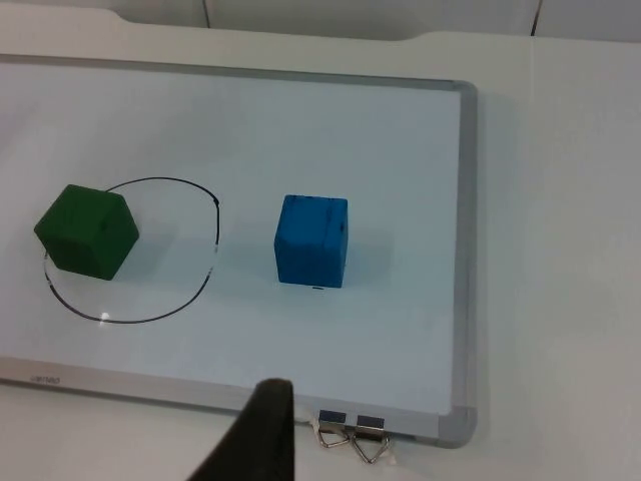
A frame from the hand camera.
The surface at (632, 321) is zero centimetres above the table.
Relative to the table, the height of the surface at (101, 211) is six centimetres.
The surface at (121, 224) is four centimetres above the table.
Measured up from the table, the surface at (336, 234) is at six centimetres.
